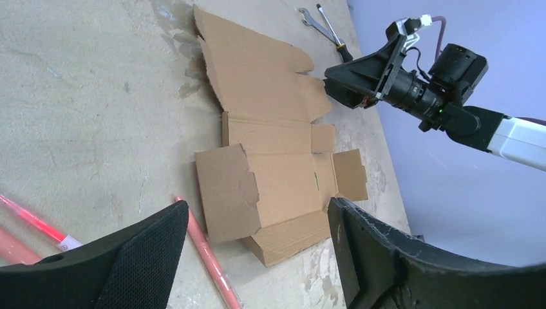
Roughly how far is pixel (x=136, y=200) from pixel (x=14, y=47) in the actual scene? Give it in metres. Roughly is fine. ~0.14 m
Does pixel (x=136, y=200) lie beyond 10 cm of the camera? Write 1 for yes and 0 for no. 1
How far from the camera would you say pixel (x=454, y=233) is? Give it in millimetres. About 700 mm from the camera.
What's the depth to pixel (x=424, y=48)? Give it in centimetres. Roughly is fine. 70 cm or so.
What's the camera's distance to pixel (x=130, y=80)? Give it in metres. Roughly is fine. About 0.26 m from the camera.
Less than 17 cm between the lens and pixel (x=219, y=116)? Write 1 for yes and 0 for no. 0
